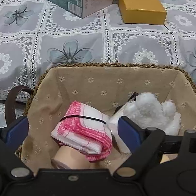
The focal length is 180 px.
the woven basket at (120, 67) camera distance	28.2 cm.
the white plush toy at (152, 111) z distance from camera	23.5 cm.
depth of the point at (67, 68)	27.6 cm.
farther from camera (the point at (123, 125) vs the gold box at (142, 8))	The gold box at (142, 8).
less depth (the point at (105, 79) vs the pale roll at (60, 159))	The pale roll at (60, 159).
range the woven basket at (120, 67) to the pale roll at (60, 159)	16.4 cm.
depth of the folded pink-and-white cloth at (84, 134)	23.1 cm.
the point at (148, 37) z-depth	30.1 cm.
